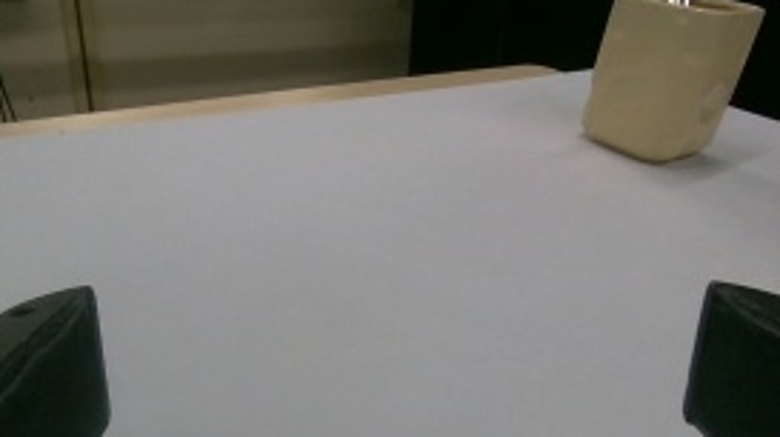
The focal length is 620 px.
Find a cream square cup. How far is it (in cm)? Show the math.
Pixel: (672, 47)
Endpoints: (639, 158), (689, 6)
Size in pixels = sqrt((689 - 639)**2 + (158 - 6)**2) = 160 px
Real size ~ 10.5 cm
Distance = focal length * real size / size in pixels = 620 * 10.5 / 160 = 40.7 cm
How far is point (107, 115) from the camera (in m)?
0.521
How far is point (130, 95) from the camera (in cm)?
156.0
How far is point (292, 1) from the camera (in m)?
1.682
